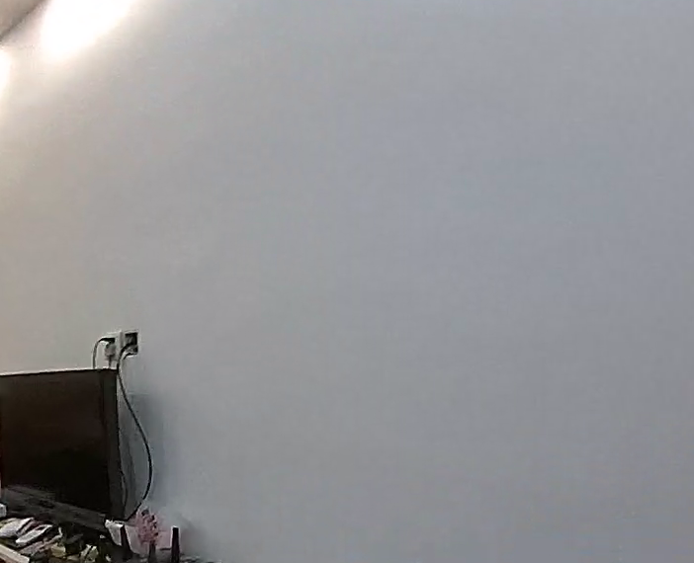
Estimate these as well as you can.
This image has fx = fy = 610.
Comparing the spot at pixel 365,549 with the spot at pixel 52,478, the object at greater depth is the spot at pixel 52,478.
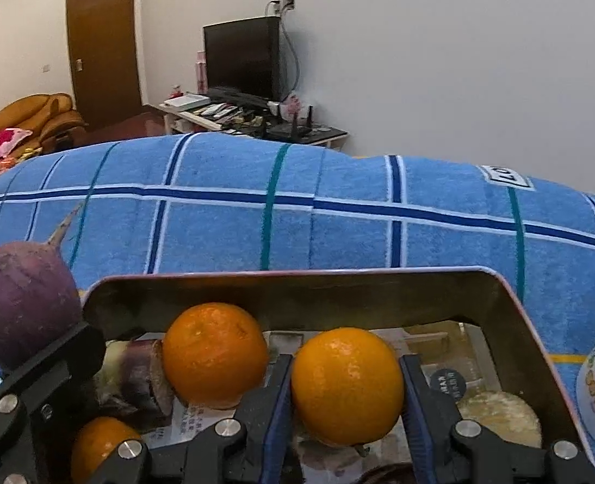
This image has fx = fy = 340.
Comparing the spot at pixel 367,480 with the spot at pixel 383,276, the object at greater depth is the spot at pixel 383,276.
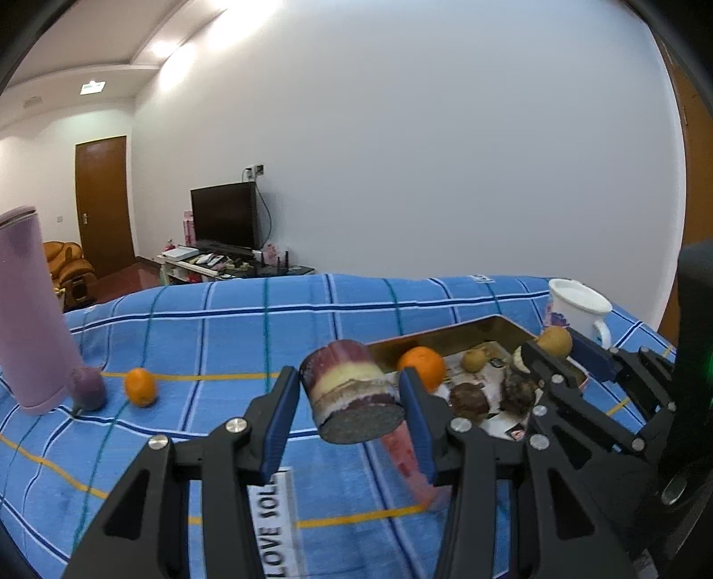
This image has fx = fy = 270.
Comparing the spot at pixel 273,162 with the spot at pixel 490,120, the object at greater depth is the spot at pixel 273,162.
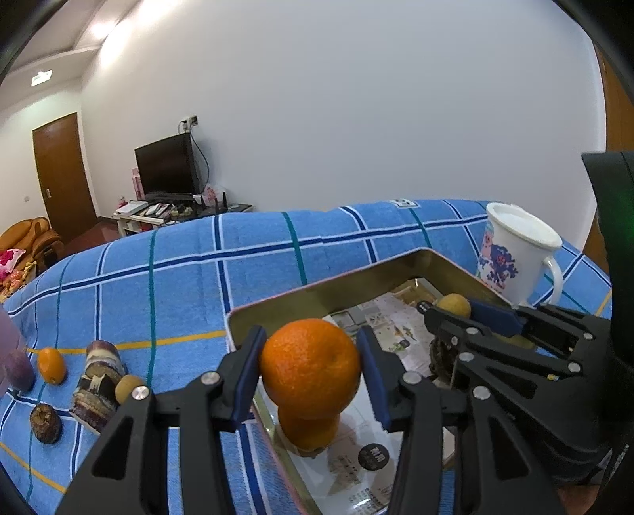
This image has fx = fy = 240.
Comparing the spot at pixel 247,450 with the spot at pixel 128,344, the object at greater depth is the spot at pixel 128,344.
